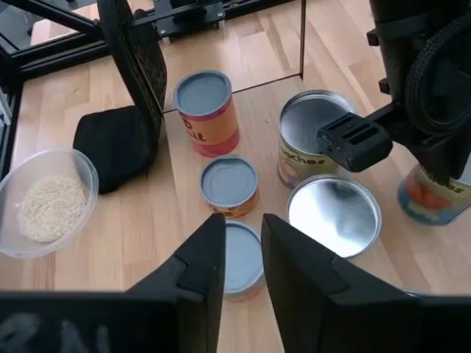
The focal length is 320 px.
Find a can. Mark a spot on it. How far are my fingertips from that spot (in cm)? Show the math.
Where the fingertips would meet: at (243, 230), depth ≈ 10.9 cm
Can: at (204, 101), depth ≈ 34.5 cm
Ahead = object depth - fingertip depth = 34.5 - 10.9 = 23.6 cm
Right of the fingertips ≈ -1.9 cm
Down from the fingertips ≈ -10.0 cm
Total distance = sqrt(ahead^2 + right^2 + down^2) = sqrt(23.6^2 + (-1.9)^2 + (-10.0)^2) = 25.7 cm
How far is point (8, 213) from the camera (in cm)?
44.3
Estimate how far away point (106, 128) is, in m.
0.49
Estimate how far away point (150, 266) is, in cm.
39.5
